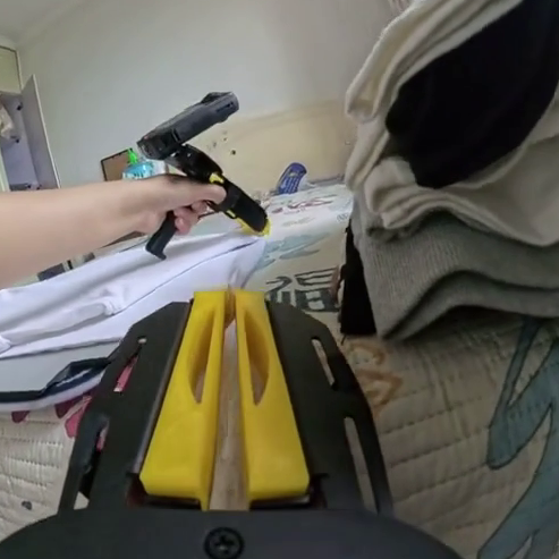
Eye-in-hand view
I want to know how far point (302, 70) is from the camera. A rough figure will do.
approximately 2.4 m
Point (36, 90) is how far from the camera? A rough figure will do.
approximately 2.4 m
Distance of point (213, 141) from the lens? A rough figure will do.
approximately 2.6 m
